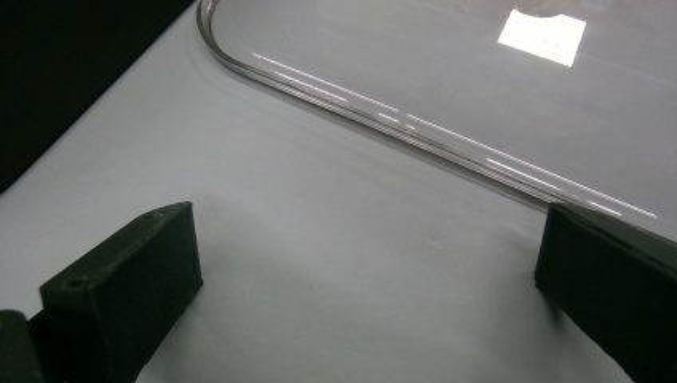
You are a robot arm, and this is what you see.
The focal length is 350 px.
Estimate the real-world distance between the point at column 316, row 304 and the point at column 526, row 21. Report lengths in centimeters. 16.9 centimeters
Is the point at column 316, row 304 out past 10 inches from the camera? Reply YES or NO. NO
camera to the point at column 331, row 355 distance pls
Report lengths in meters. 0.119 meters
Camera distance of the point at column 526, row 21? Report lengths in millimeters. 173 millimeters
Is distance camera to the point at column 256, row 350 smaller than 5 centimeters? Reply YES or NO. NO
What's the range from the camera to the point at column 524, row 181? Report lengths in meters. 0.141 meters
